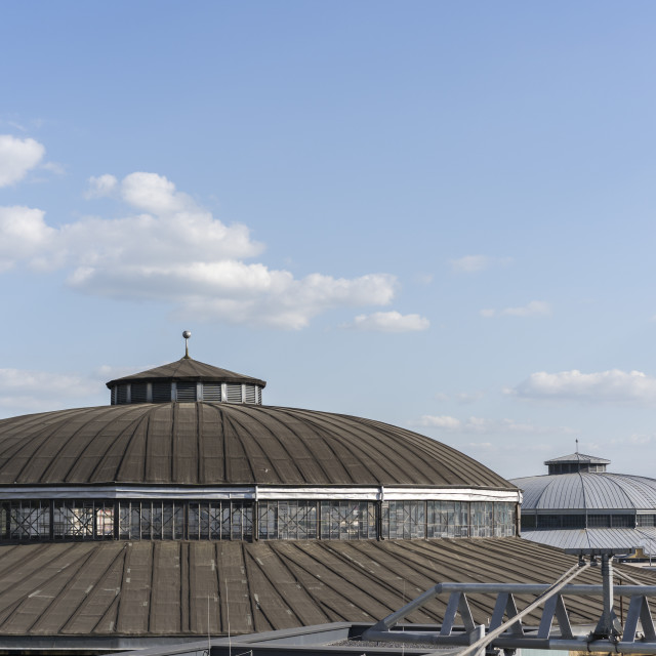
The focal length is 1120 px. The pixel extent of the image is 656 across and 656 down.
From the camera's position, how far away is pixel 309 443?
2459 inches

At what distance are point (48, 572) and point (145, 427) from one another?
13.4 meters

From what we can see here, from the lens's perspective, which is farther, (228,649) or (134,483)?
(134,483)

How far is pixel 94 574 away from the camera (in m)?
50.1

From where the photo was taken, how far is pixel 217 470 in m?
57.8

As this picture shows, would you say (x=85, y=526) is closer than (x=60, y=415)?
Yes

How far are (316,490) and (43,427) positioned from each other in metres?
17.0

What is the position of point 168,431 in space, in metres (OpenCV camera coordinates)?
(-8.78, 5.67, 61.94)

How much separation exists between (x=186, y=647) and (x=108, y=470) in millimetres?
26612

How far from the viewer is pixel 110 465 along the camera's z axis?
189 feet

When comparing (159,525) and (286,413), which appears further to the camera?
(286,413)

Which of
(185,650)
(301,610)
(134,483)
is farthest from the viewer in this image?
(134,483)

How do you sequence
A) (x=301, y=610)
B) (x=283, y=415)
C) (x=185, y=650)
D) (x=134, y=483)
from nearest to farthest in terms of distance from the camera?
1. (x=185, y=650)
2. (x=301, y=610)
3. (x=134, y=483)
4. (x=283, y=415)

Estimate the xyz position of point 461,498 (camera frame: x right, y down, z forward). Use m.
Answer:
(7.50, 9.57, 63.03)

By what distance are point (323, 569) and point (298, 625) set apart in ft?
26.7

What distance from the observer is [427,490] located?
61.3 m

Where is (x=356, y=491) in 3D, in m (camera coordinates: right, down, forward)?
(1.47, 8.53, 58.69)

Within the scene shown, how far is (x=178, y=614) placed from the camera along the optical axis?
45594 mm

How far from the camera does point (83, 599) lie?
46.8 meters

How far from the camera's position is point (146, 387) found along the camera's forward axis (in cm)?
7269

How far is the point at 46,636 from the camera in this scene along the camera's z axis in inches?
1699

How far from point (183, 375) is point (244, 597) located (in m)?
26.0

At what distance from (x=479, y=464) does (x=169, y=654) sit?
42.7m
